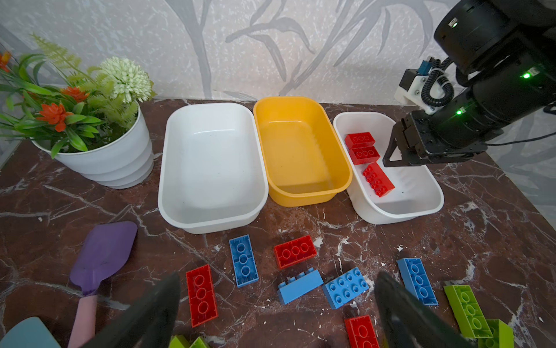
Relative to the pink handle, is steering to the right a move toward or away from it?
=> away from
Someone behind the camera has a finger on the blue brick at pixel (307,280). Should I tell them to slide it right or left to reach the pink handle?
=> left
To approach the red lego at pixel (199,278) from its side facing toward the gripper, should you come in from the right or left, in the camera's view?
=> right
